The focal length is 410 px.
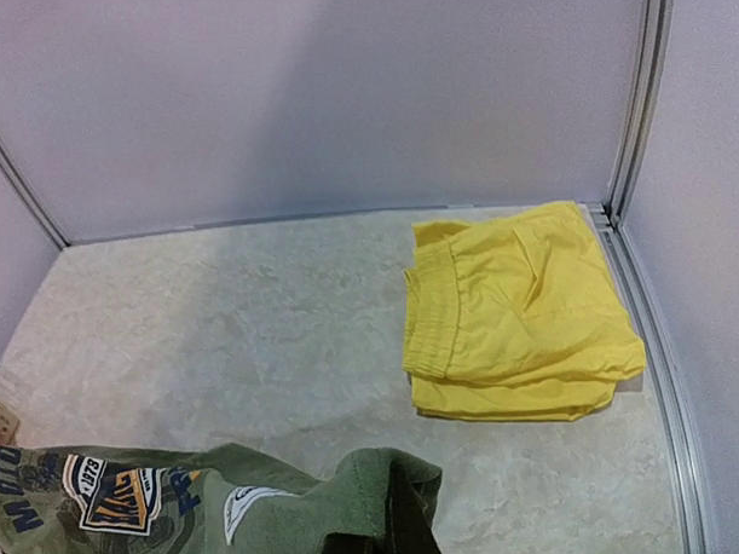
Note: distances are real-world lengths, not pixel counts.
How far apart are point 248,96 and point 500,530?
0.630 meters

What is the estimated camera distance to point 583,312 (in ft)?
1.448

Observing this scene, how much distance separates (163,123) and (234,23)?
0.715 ft

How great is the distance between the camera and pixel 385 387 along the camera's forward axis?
0.466 m

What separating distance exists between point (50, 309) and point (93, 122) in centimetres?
38.3

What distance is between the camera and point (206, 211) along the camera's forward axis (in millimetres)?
725

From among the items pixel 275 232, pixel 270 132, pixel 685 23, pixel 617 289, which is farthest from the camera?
pixel 275 232

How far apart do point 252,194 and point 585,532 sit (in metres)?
0.685

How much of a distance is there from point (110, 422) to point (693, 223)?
813 mm

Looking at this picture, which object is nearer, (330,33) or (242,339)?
(330,33)

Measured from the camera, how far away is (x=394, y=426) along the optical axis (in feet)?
1.417

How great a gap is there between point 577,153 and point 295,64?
43.5 cm

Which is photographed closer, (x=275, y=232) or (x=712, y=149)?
(x=712, y=149)

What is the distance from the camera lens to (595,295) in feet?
1.491

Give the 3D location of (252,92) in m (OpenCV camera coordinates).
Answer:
(-0.170, -0.266, 0.540)

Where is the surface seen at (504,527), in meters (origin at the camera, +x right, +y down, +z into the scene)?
(0.132, 0.246, 0.338)

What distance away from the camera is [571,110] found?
0.508 m

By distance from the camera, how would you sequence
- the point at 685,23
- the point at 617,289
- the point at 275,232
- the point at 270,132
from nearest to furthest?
1. the point at 685,23
2. the point at 617,289
3. the point at 270,132
4. the point at 275,232

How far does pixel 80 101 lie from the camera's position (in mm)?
547

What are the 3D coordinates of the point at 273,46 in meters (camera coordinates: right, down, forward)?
(-0.129, -0.309, 0.485)

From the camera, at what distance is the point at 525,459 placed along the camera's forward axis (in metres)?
0.380

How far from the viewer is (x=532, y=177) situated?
0.604 m
